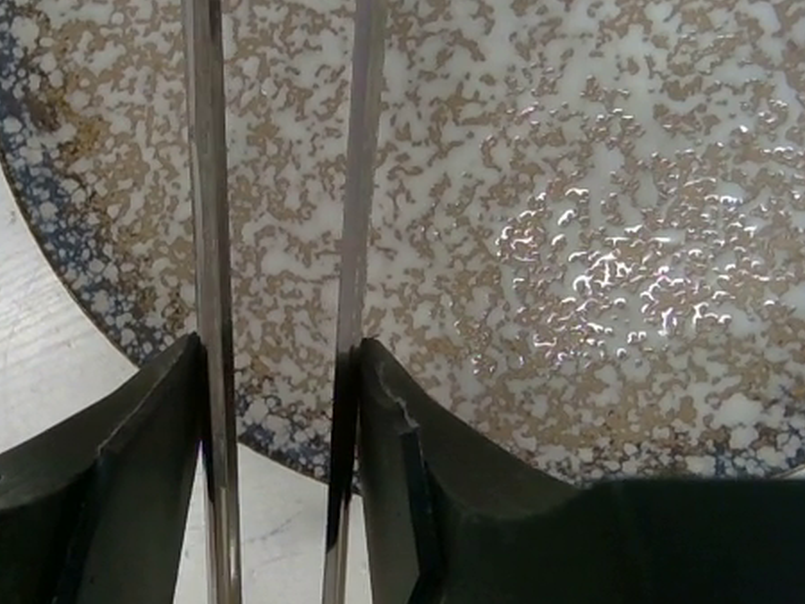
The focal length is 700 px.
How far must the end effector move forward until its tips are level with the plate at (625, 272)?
Approximately 2.9 centimeters.
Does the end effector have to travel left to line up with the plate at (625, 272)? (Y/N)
N.
